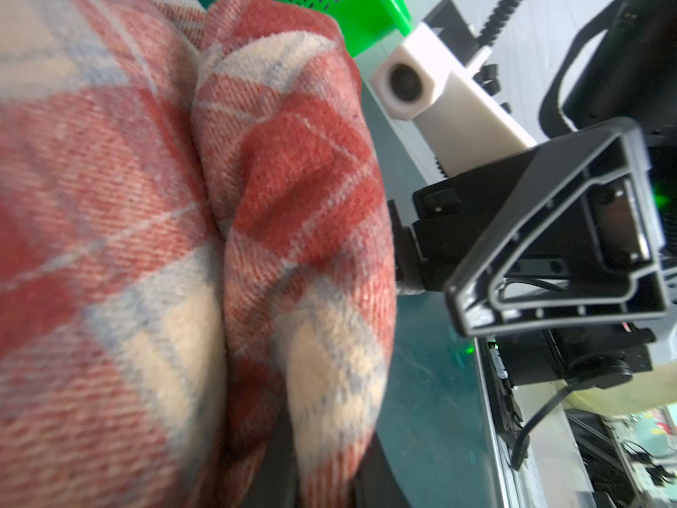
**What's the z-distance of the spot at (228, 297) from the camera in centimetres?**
around 8cm

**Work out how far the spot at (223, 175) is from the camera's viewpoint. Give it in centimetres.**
around 9cm

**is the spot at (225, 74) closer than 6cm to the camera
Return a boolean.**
false

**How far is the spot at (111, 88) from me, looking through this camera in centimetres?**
around 6cm

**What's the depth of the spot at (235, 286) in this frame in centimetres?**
around 8cm

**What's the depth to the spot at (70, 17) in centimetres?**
around 6cm

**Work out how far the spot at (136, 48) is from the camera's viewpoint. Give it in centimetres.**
around 8cm

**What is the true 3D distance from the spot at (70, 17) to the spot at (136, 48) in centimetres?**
around 2cm

